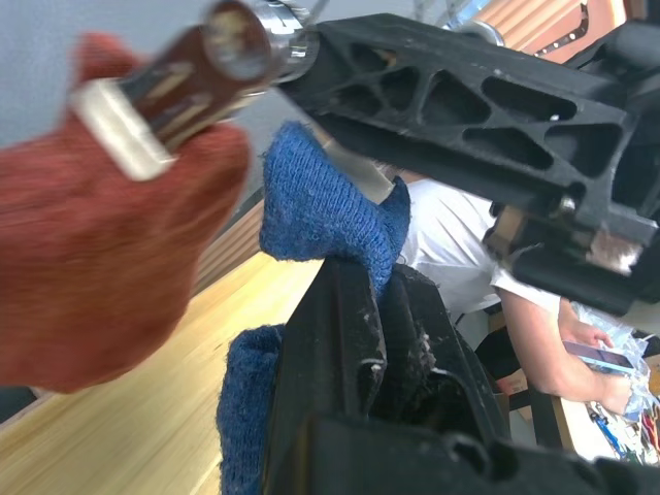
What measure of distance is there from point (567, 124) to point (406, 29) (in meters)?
0.04

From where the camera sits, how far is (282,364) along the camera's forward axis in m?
0.07

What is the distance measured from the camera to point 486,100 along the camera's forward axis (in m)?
0.08

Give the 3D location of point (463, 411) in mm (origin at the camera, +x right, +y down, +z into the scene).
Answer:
(19, 24, 58)

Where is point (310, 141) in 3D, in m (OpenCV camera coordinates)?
(-0.004, -0.022, 0.087)

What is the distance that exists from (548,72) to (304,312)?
0.219 feet

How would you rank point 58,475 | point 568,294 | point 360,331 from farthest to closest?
1. point 58,475
2. point 568,294
3. point 360,331

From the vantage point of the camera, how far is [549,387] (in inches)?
31.14

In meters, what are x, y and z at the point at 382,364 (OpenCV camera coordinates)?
(0.008, 0.017, 0.060)

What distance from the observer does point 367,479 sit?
46 millimetres

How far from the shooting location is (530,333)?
2.588ft

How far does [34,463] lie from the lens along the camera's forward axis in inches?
9.20

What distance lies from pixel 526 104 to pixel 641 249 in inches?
1.43

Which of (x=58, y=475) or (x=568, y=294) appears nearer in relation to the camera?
(x=568, y=294)

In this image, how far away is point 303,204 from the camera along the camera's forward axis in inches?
3.29

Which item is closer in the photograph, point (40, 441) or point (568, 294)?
point (568, 294)

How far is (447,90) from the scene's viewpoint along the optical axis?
0.08m

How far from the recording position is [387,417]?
0.07 m

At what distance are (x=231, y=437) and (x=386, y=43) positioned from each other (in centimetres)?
8.5

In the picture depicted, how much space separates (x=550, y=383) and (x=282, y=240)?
869 millimetres

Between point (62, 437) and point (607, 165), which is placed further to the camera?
point (62, 437)

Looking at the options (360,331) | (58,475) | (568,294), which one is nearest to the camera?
(360,331)

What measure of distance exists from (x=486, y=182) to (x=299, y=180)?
0.126 ft
